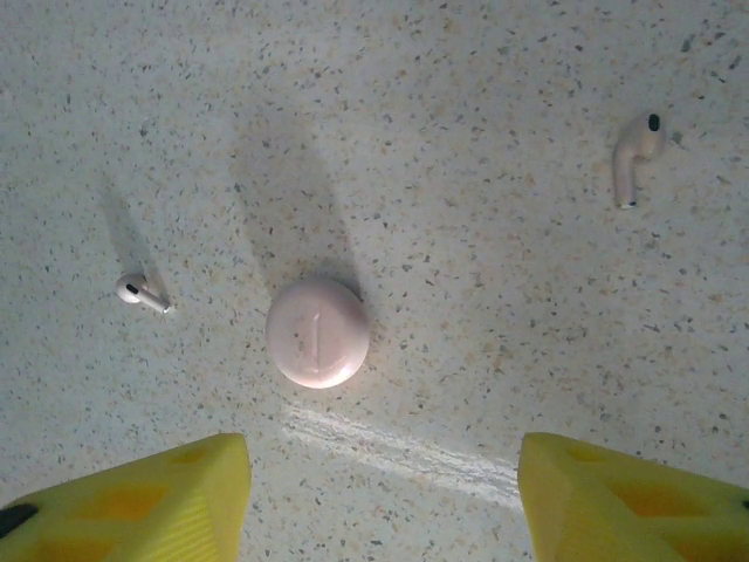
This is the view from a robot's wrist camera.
**Question:** Would a gripper entering from the right border of the photo reach the white earbud @ x=144, y=293 sooner than one entering from the left border?
**Answer:** no

**Question:** If the white earbud @ x=144, y=293 and the closed pink round disc traded places, would the white earbud @ x=144, y=293 end up to the left or right of the closed pink round disc?
**Answer:** right

**Question:** If a lamp at the camera lit two equally pale objects, which would get less light, the white earbud @ x=144, y=293 or the pale stubby earbud @ x=634, y=152?
**Answer:** the white earbud

**Question:** If a text caption were centered exactly between the closed pink round disc and the pale stubby earbud @ x=634, y=152, on which side of the caption would the closed pink round disc be: right or left?
**Answer:** left

**Question:** Nudging the pale stubby earbud @ x=634, y=152 sideways with fingers on its right side in the camera's view: toward the gripper or away from the gripper?
**Answer:** toward the gripper

**Question:** If the rule is 'grab the white earbud @ x=144, y=293 unless it is farther from the camera than the pale stubby earbud @ x=634, y=152', should the white earbud @ x=144, y=293 be grabbed?
**Answer:** no

